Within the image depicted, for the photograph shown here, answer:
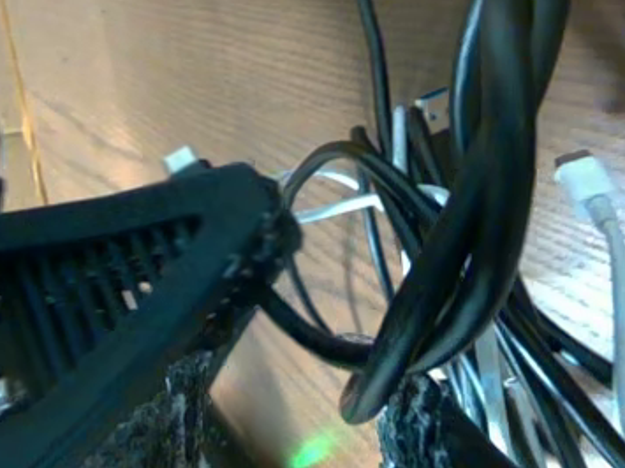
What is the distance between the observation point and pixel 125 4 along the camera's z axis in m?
0.365

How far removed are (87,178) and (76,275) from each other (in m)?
0.504

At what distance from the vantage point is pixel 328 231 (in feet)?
0.850

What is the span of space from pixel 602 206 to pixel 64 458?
0.136 meters

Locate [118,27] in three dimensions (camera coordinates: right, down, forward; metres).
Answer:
(-0.137, -0.146, 0.388)

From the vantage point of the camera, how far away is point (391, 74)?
19.8cm

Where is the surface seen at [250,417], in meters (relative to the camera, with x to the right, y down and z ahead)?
(-0.044, 0.128, 0.406)

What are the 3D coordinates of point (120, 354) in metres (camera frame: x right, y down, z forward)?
(-0.034, 0.021, 0.100)

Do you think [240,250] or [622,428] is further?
[622,428]

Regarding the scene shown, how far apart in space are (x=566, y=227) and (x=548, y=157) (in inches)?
0.80

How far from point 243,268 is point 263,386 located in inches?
10.80

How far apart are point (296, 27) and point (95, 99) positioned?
30.7 centimetres

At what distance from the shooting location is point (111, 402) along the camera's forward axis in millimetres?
98

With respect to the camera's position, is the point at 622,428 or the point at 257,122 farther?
the point at 257,122

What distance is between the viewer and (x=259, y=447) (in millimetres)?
409

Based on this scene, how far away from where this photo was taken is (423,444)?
0.073 metres

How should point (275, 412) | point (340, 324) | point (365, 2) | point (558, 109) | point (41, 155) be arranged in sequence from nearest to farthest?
1. point (558, 109)
2. point (365, 2)
3. point (340, 324)
4. point (275, 412)
5. point (41, 155)

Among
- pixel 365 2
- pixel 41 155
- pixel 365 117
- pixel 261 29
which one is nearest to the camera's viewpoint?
pixel 365 2

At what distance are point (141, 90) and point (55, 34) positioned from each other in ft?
0.675

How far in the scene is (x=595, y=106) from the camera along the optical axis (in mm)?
146

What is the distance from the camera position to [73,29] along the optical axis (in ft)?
1.546

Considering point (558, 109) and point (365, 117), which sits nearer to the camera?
point (558, 109)

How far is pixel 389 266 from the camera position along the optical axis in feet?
0.756
